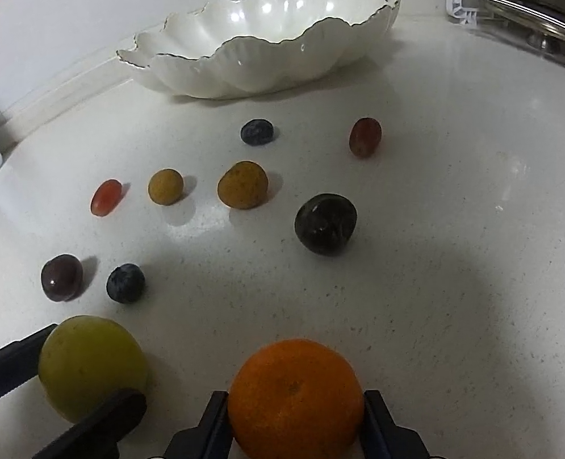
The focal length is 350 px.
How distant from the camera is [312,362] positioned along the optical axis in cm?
9.8

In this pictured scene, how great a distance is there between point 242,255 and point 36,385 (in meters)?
0.14

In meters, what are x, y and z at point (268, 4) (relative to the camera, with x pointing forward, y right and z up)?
(0.401, -0.021, 0.307)

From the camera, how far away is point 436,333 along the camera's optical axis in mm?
129

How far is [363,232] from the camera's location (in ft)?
0.56

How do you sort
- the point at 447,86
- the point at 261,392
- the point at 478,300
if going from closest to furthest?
1. the point at 261,392
2. the point at 478,300
3. the point at 447,86

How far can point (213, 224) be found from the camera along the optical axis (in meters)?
0.20

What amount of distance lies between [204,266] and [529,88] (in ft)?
1.11

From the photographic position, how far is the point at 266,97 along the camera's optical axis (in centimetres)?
29.5

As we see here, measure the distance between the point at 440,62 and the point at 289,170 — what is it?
9.22 inches

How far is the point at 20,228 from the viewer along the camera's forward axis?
0.26 m

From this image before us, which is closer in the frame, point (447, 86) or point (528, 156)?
point (528, 156)

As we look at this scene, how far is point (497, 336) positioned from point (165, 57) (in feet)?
0.88

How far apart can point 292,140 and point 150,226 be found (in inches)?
4.33

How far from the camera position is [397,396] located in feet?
0.38

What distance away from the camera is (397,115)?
9.55 inches

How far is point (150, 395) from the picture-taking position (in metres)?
0.13

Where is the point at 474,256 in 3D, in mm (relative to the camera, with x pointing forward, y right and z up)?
(151, 92, -9)

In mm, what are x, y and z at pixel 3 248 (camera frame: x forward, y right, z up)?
(249, -258, 0)

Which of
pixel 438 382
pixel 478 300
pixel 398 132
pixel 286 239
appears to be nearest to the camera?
pixel 438 382

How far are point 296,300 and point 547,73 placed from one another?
0.40 metres

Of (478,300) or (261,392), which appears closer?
(261,392)

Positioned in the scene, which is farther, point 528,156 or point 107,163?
point 107,163
